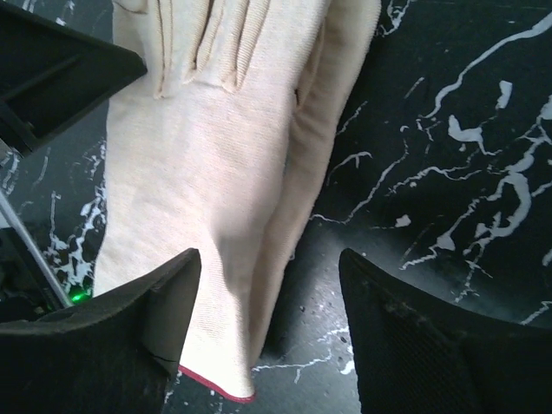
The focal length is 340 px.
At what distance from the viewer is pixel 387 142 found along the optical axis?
165 mm

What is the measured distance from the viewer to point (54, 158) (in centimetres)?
29.7

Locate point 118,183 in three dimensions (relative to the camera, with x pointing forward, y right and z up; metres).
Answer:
(0.212, -0.098, 0.015)

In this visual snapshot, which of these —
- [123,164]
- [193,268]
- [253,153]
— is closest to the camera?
[193,268]

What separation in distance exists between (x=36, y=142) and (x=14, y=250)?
0.769 feet

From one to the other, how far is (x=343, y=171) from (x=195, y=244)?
0.279ft

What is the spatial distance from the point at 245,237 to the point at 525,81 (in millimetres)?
134

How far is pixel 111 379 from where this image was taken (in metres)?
0.06

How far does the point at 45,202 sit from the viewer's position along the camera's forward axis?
310 mm

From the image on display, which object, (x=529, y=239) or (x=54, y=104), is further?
(x=54, y=104)

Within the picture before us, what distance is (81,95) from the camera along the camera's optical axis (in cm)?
17.4

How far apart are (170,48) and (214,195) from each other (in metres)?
0.09

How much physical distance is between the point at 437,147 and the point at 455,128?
1.1 cm

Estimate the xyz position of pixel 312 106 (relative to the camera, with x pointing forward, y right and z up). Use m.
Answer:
(0.167, 0.018, 0.049)

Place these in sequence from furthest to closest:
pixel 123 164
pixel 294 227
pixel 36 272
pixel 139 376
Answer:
pixel 36 272 → pixel 123 164 → pixel 294 227 → pixel 139 376

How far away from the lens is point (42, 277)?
0.32m

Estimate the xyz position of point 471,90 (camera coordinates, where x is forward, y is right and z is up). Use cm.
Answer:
(14.7, 8.5, 5.0)

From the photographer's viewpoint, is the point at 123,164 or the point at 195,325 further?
the point at 123,164

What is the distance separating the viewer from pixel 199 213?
0.560 feet

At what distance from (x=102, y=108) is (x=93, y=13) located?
7.0cm

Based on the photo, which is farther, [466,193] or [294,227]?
[294,227]

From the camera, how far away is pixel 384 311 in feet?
0.27

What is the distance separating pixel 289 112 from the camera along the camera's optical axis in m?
0.14
